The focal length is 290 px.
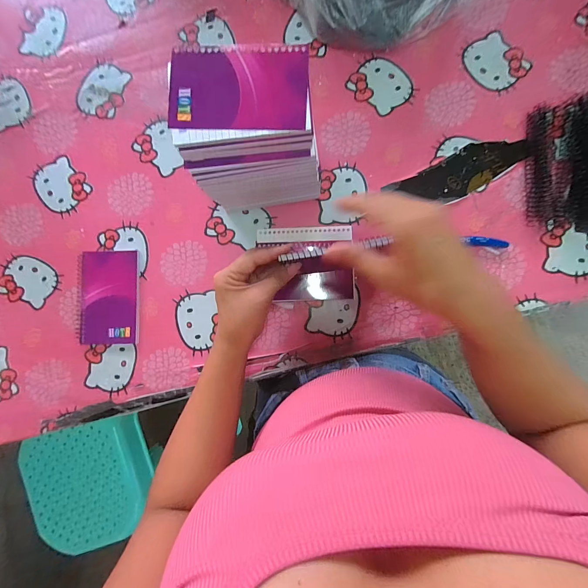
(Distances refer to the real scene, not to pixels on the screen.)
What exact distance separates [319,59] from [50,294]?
0.515 m

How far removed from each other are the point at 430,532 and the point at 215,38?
0.597 meters

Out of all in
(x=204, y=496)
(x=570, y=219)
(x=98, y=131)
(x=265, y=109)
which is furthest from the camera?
(x=98, y=131)

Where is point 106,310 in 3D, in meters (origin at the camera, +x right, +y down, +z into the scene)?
(-0.261, 0.023, 0.400)

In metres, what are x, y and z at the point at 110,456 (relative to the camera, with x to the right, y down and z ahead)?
(-0.428, 0.378, 0.668)

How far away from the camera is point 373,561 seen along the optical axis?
134 mm

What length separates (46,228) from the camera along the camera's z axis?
419 mm

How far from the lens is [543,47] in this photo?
0.392 metres

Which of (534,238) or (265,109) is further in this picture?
(534,238)

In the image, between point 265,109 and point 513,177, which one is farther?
point 513,177

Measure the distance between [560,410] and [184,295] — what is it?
0.421 meters

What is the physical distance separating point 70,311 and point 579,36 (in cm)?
79.8

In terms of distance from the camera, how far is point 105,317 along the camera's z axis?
0.401 meters

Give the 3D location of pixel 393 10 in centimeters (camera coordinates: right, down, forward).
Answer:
(12.3, -35.2, 35.6)

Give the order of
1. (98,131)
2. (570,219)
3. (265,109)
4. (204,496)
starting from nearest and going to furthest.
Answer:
(204,496)
(265,109)
(570,219)
(98,131)

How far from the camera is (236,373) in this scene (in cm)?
31.3

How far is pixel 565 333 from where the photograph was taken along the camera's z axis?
1.137 meters

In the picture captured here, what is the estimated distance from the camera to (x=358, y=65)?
405 mm

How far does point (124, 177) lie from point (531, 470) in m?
0.533

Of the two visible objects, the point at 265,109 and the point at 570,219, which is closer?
the point at 265,109

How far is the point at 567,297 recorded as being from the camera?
14.47 inches

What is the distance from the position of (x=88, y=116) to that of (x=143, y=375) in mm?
390

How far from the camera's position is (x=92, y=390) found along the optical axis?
403 millimetres
